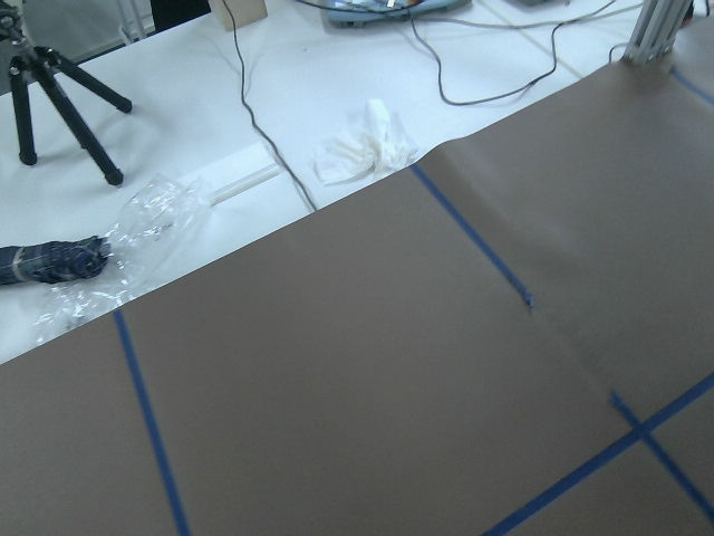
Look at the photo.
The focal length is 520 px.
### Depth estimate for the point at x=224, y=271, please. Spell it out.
Twenty-three inches

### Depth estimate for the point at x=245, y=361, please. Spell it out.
Twenty-one inches

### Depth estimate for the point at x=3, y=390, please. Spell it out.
Twenty-one inches

